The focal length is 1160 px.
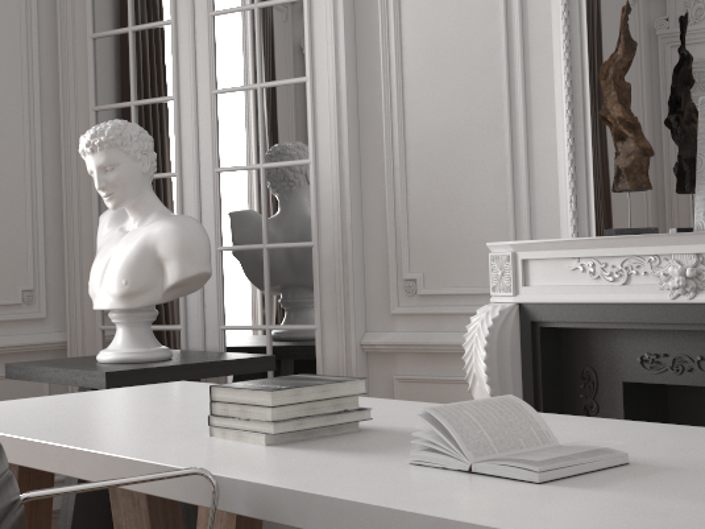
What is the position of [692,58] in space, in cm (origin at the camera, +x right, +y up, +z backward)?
(108, 66, -374)

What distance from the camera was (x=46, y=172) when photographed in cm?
541

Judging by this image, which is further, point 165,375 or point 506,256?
point 165,375

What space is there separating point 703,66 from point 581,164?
1.76 ft

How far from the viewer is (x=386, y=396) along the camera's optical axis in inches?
180

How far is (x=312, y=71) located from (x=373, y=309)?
98cm

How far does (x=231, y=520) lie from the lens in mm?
3099

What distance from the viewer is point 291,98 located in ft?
15.5

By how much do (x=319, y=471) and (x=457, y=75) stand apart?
2723 mm

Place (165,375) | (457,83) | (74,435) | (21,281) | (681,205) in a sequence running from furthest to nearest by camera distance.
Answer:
(21,281)
(457,83)
(165,375)
(681,205)
(74,435)

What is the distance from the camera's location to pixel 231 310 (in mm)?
4900

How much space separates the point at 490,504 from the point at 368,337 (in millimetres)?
2966

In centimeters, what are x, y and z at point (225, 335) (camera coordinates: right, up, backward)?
(-54, -30, -491)

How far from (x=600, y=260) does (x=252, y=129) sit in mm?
1794

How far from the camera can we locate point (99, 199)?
5281mm

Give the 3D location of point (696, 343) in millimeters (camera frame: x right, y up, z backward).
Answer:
(1013, -232, -3479)

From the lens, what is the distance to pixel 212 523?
6.18 feet

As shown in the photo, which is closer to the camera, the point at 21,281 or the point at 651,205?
the point at 651,205

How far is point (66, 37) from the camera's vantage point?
5.33 metres

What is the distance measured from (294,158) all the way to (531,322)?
54.8 inches

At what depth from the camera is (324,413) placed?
2.30 metres

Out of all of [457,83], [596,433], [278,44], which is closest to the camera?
[596,433]

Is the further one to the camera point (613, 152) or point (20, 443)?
point (613, 152)
